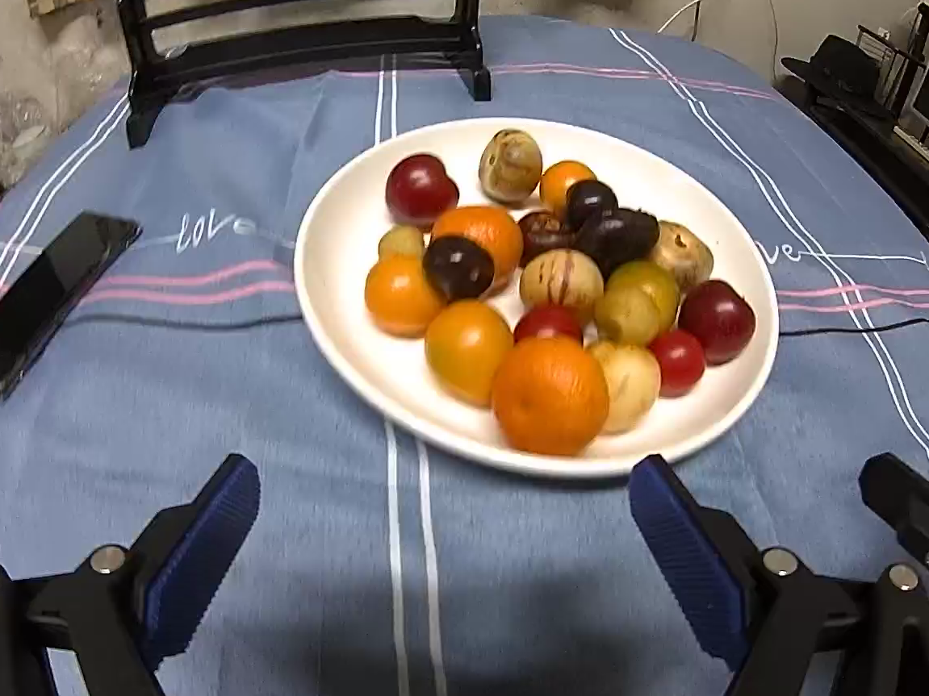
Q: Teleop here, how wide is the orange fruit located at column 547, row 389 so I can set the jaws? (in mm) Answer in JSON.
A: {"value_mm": 42}
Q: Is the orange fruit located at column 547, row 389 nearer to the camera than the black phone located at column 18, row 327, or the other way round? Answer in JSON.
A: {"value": "orange fruit"}
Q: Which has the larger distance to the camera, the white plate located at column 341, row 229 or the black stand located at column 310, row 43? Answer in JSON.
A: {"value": "black stand"}
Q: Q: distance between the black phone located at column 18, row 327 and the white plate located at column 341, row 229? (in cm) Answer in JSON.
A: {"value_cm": 22}
